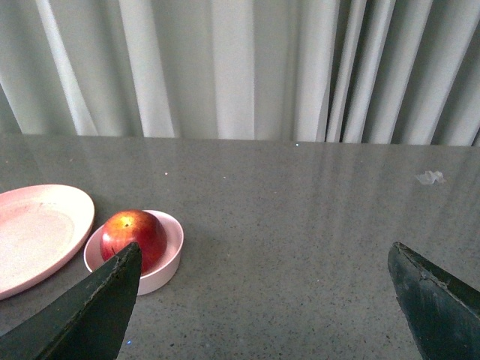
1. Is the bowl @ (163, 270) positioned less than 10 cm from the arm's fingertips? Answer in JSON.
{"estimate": false}
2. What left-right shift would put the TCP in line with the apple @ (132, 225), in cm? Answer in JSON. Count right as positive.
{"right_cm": -13}
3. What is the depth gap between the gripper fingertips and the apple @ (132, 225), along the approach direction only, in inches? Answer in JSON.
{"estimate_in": 8}
